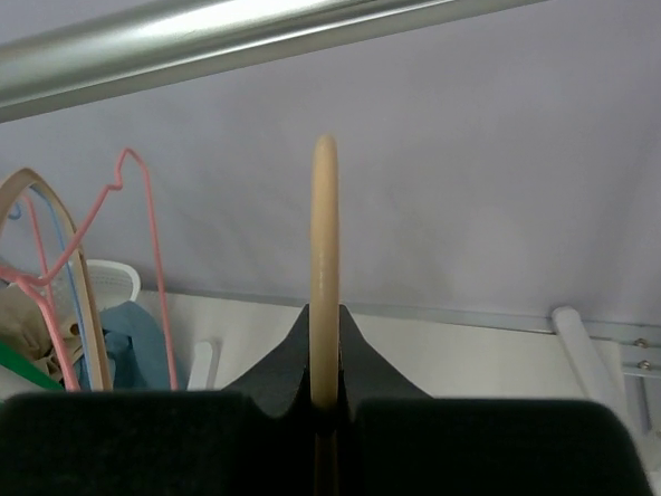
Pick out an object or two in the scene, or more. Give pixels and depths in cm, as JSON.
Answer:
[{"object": "metal rail", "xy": [249, 27], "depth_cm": 10.7}]

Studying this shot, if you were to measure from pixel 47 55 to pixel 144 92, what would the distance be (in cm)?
34.7

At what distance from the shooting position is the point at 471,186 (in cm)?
43.5

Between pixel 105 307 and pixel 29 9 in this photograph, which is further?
pixel 105 307

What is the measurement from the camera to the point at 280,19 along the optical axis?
0.343ft

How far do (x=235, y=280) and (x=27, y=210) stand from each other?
0.346 metres

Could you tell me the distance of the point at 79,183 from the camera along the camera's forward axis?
586 mm

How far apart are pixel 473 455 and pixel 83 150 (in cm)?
60.1

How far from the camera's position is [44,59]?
0.117 meters

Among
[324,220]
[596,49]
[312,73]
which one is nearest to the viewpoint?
[324,220]

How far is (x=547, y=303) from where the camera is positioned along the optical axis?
557mm

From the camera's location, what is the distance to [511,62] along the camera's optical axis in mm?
327

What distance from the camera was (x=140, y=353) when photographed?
1.989 ft

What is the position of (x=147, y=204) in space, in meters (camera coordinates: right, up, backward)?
(-0.246, 0.058, -0.580)

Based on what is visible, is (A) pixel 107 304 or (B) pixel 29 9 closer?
(B) pixel 29 9

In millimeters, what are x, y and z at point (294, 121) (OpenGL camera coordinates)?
(-36, 122, -418)

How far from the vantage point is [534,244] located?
481 mm

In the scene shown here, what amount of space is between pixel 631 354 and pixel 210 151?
1.846 feet
